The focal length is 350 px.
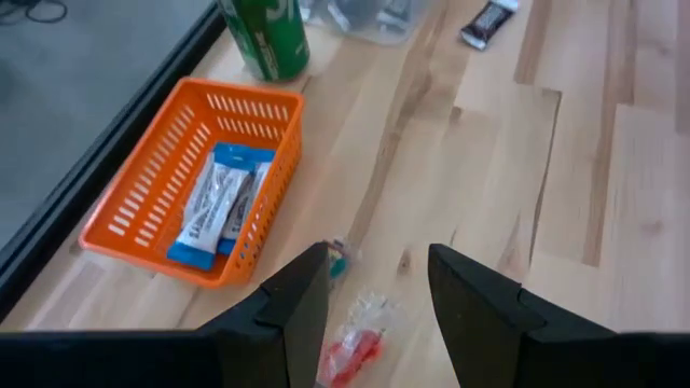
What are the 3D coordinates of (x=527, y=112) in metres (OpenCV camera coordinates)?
(0.157, -0.074, 0.303)

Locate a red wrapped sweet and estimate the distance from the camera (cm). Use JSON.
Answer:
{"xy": [354, 347], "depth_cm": 22.8}

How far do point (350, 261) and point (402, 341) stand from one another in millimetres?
66

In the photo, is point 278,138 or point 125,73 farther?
point 125,73

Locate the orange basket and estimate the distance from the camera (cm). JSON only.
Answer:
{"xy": [151, 184], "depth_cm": 27.2}

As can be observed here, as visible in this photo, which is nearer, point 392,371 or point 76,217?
point 392,371

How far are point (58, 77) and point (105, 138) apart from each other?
183.8cm

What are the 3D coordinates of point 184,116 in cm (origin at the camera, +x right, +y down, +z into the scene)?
(-13.7, -6.8, 29.3)

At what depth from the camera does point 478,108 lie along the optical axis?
1.022ft

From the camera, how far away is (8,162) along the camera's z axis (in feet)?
4.757

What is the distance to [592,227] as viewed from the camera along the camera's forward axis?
0.253 m

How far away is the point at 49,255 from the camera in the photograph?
0.287 m

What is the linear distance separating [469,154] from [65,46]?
2228mm

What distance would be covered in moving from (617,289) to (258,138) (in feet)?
0.979

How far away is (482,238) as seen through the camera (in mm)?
259

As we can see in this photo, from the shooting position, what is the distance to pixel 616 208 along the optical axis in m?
0.257

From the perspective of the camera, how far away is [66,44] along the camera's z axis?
5.742 feet

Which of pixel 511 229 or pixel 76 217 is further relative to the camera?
pixel 76 217

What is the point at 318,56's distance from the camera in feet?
1.186
